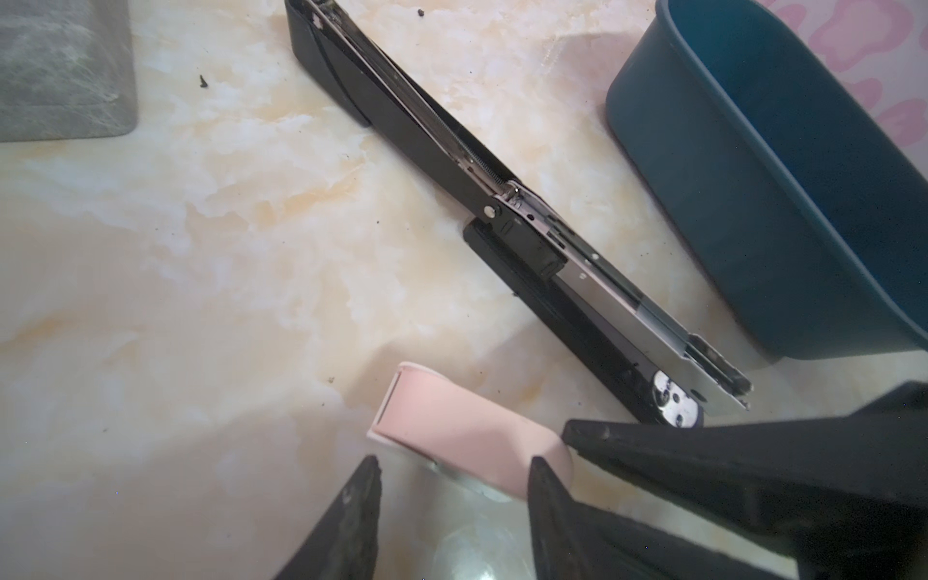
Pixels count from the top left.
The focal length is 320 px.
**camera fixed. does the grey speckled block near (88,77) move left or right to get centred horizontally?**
Right.

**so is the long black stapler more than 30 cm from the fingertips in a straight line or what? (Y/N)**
N.

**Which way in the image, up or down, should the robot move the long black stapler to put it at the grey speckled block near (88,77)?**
Up.

